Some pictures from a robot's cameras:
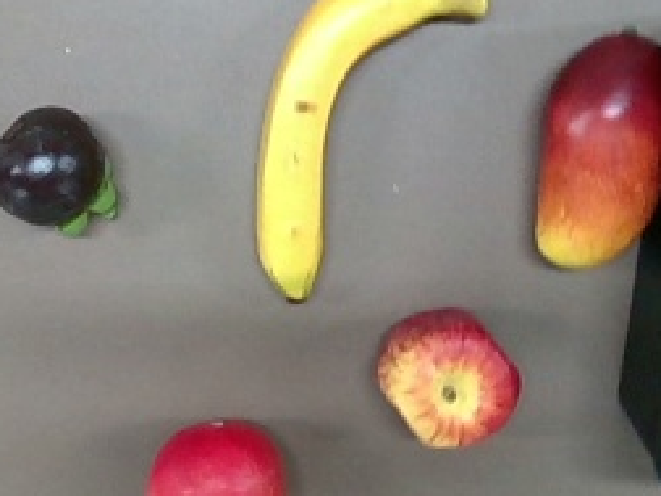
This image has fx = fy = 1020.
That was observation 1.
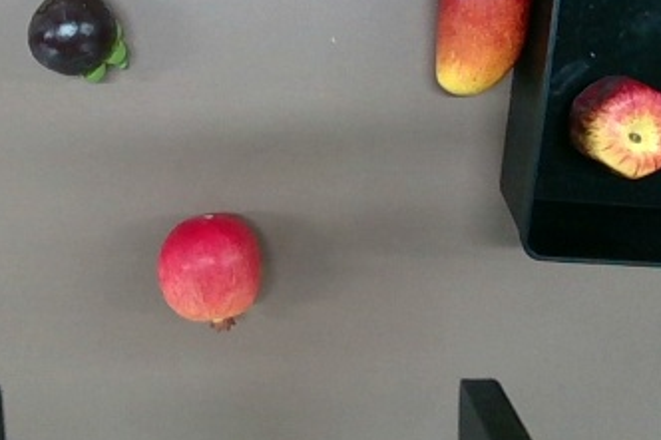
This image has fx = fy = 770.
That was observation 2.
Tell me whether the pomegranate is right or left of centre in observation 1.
left
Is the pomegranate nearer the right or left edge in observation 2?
left
